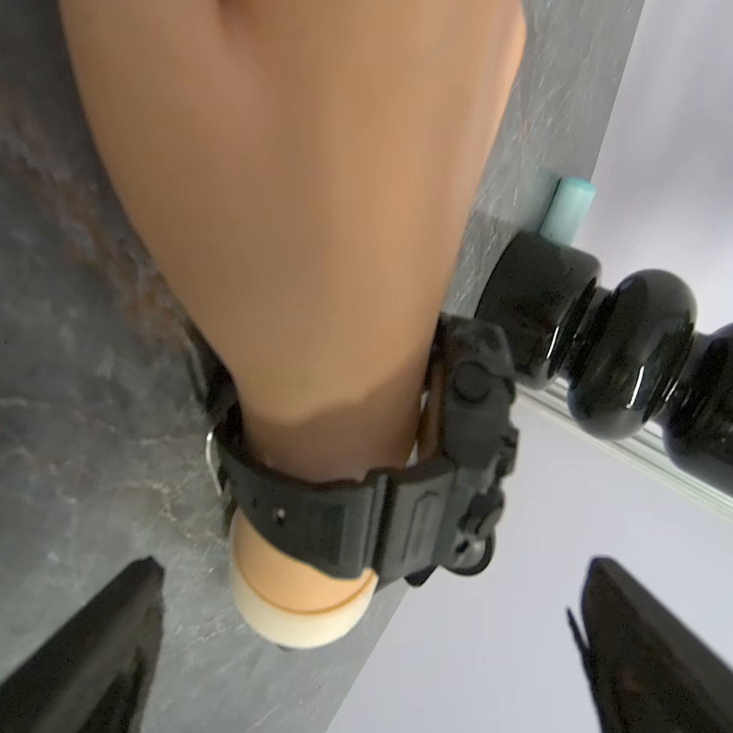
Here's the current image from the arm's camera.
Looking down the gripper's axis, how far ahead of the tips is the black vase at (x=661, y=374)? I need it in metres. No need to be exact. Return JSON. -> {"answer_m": 0.17}
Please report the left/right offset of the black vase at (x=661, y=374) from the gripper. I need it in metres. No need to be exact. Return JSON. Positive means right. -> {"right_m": 0.17}
